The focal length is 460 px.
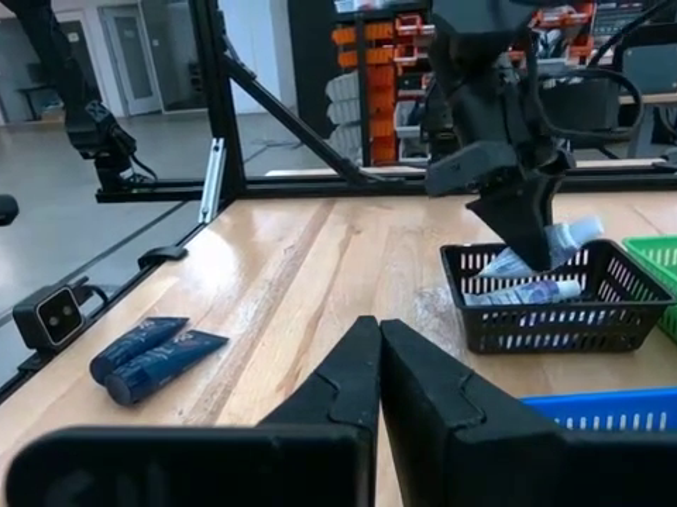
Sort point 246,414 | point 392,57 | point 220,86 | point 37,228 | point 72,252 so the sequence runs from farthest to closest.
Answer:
point 37,228
point 72,252
point 392,57
point 220,86
point 246,414

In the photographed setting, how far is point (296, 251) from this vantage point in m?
0.586

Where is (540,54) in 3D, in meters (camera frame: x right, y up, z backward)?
(0.892, 0.880, -2.011)

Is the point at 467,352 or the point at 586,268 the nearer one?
the point at 467,352

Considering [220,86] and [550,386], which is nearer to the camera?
[550,386]

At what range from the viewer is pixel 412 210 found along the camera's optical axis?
2.262ft

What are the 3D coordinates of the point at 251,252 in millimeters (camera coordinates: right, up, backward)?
(-113, 1, -593)

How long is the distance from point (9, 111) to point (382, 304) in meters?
5.290

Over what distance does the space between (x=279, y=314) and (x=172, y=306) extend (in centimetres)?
12.2

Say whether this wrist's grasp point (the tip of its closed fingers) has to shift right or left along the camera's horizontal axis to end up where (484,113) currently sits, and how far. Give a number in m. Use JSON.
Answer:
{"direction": "right", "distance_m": 0.101}

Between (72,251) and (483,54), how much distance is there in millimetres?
2922

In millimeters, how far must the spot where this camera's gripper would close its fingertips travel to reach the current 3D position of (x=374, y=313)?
335

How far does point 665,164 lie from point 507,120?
0.552 m

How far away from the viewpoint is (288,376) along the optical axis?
364 mm

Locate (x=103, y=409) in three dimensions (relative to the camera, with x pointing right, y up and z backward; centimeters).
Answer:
(-18.0, -12.0, -34.4)

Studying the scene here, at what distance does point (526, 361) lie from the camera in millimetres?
360

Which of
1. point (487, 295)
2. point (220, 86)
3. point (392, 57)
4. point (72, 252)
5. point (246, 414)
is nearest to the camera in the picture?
point (246, 414)

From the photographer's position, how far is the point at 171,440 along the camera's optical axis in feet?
0.109

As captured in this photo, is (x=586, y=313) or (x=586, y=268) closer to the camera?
(x=586, y=313)

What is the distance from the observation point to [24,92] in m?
4.331

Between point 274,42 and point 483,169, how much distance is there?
4.414 meters

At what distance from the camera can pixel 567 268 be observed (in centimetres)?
43.0

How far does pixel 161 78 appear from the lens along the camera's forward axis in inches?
172.29

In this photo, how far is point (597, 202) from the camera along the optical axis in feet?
2.159

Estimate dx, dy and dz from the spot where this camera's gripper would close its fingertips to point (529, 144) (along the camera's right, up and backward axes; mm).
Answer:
(131, 99, -226)

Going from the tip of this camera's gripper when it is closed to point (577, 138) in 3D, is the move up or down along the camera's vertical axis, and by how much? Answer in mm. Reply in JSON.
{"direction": "up", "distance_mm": 100}

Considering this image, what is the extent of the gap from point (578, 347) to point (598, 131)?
16.3 centimetres
